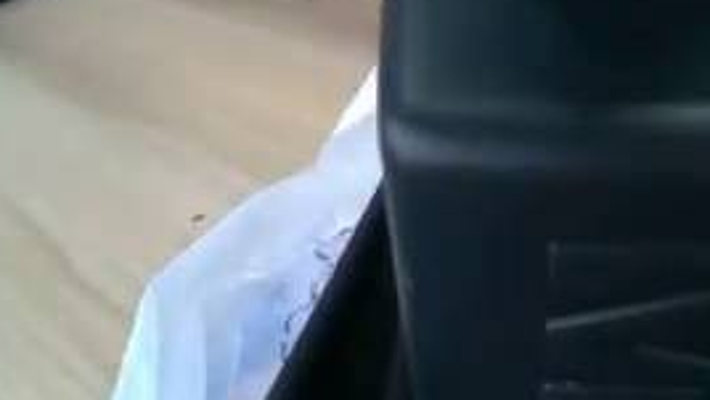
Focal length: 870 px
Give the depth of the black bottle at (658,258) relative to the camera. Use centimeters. I'd say 5.4 centimeters.
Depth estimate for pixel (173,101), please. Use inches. About 22.3 inches.
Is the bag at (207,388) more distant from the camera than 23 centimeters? Yes
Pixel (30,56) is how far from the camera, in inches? Roughly 25.6 inches from the viewpoint.
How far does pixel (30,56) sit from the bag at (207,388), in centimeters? About 43.6 centimeters apart.
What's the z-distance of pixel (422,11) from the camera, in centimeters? Looks like 5.7 centimeters.
